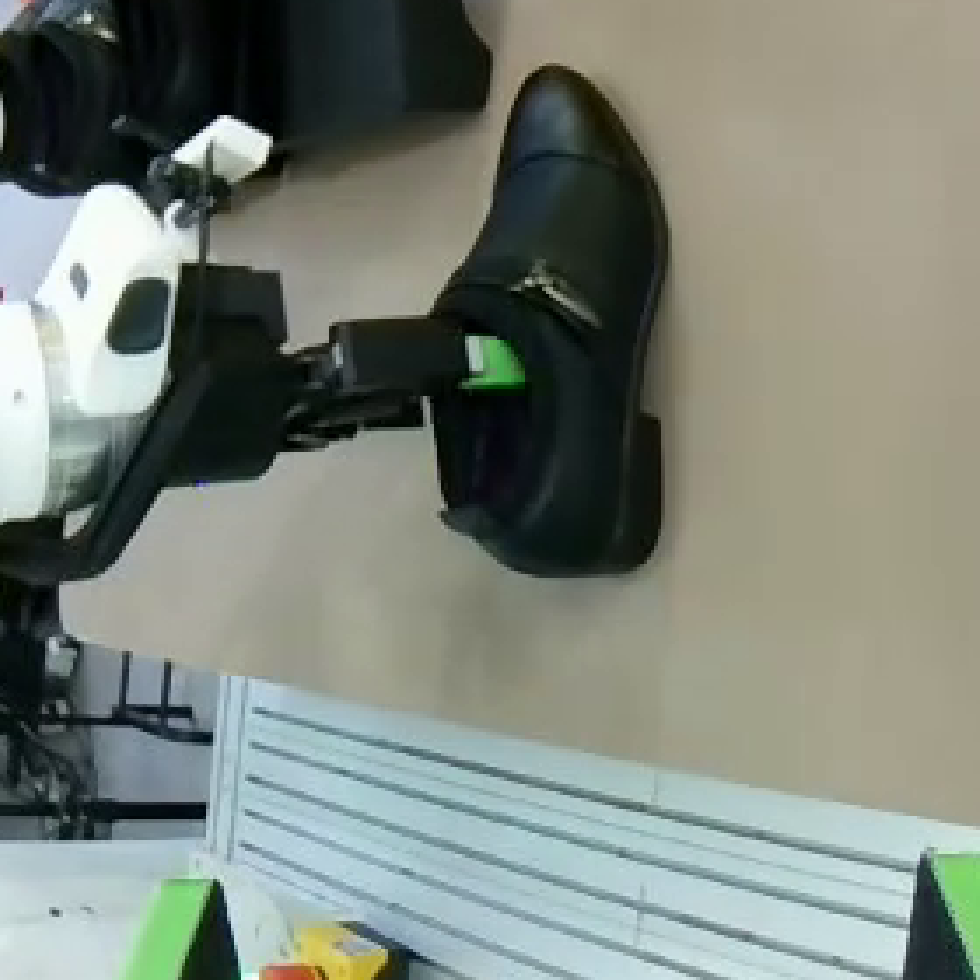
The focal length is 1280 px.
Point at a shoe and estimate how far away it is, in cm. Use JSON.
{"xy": [547, 470], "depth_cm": 56.7}
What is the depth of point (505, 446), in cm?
58.7
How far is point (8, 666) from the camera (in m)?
3.08
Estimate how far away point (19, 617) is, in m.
3.20
